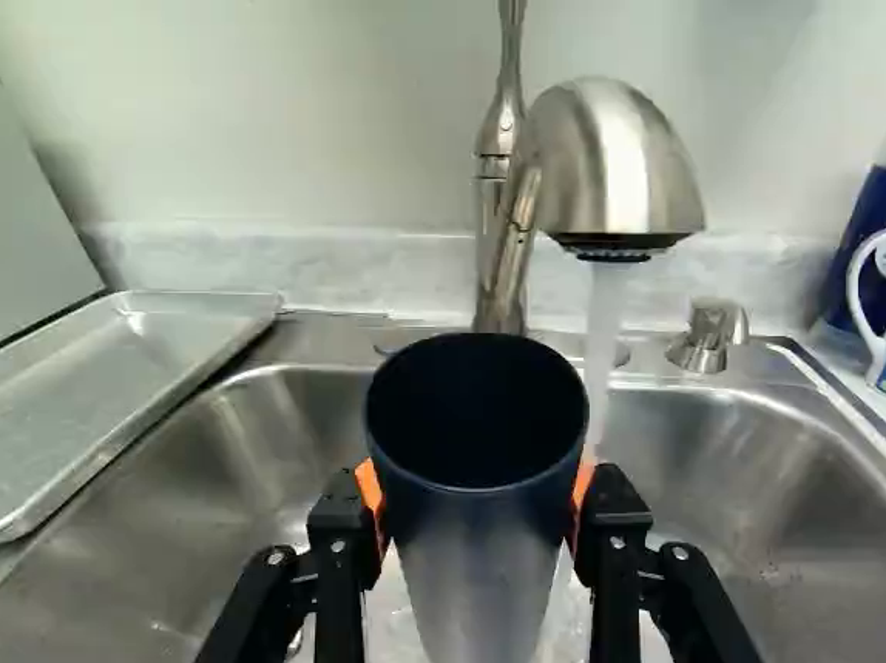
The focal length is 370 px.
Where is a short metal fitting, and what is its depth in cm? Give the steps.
Pixel: (710, 336)
Edge pixels: (694, 372), (729, 301)
Span in pixels = √((729 − 694)² + (372 − 301)²) = 79 px
Real span ≈ 6.9 cm
Depth = focal length × real span ÷ span in pixels = 370 × 6.9 ÷ 79 = 32.3 cm
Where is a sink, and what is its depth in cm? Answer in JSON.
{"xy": [784, 515], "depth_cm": 31.7}
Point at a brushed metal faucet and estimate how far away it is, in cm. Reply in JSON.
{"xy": [615, 164], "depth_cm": 11.2}
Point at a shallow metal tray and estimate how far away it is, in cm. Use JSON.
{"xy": [113, 392], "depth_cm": 32.7}
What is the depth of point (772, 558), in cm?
33.1
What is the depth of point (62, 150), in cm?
40.9
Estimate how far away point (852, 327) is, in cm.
35.2
